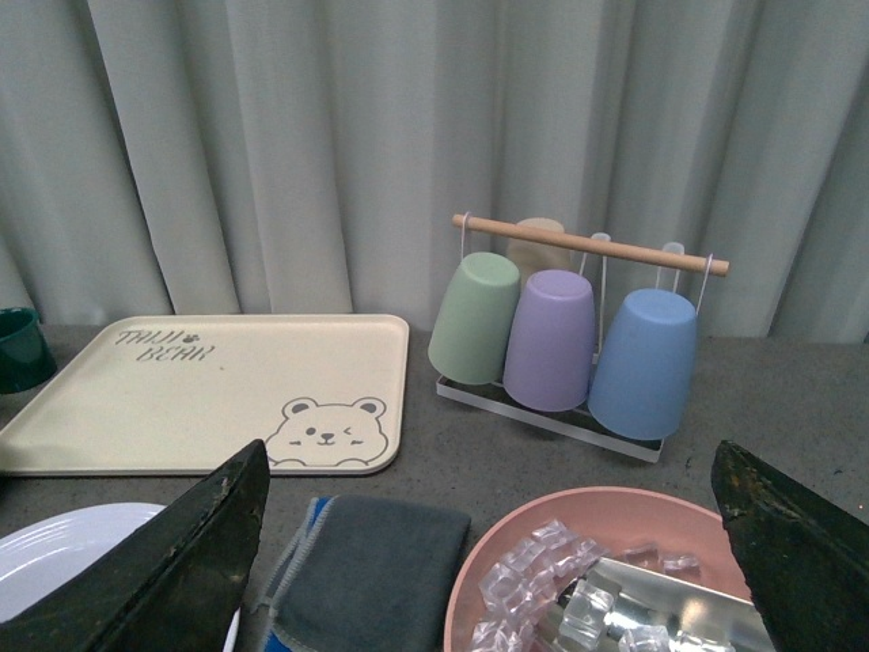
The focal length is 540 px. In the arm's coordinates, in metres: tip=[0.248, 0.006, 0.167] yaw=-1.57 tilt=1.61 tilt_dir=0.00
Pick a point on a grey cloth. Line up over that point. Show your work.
Grey cloth: pixel (374, 563)
Spot straight below the gripper: below the picture
Error right in the picture ≈ -0.059 m
Error up in the picture ≈ 0.184 m
Picture right, in the arm's axes = (cos(yaw), sin(yaw)) = (cos(-1.57), sin(-1.57)) = (0.001, -1.000)
Picture up, in the arm's axes = (-sin(yaw), cos(yaw)) = (1.000, 0.001)
Move = error right × picture right + error up × picture up = -0.059 × (0.001, -1.000) + 0.184 × (1.000, 0.001) = (0.184, 0.059) m
New position = tip + move = (0.248, 0.006) + (0.184, 0.059) = (0.432, 0.065) m
Length of the move = √(0.184² + 0.059²) = 0.193 m
Lined up before moving (within 0.02 m)? 0.193 ≥ 0.02, so no
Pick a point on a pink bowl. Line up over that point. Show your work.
Pink bowl: pixel (627, 514)
Spot straight below the gripper: below the picture
Error right in the picture ≈ 0.105 m
Error up in the picture ≈ 0.165 m
Picture right, in the arm's axes = (cos(yaw), sin(yaw)) = (cos(-1.57), sin(-1.57)) = (0.001, -1.000)
Picture up, in the arm's axes = (-sin(yaw), cos(yaw)) = (1.000, 0.001)
Move = error right × picture right + error up × picture up = 0.105 × (0.001, -1.000) + 0.165 × (1.000, 0.001) = (0.165, -0.105) m
New position = tip + move = (0.248, 0.006) + (0.165, -0.105) = (0.413, -0.099) m
Length of the move = √(0.165² + (-0.105)²) = 0.196 m
Lined up before moving (within 0.02 m)? 0.196 ≥ 0.02, so no
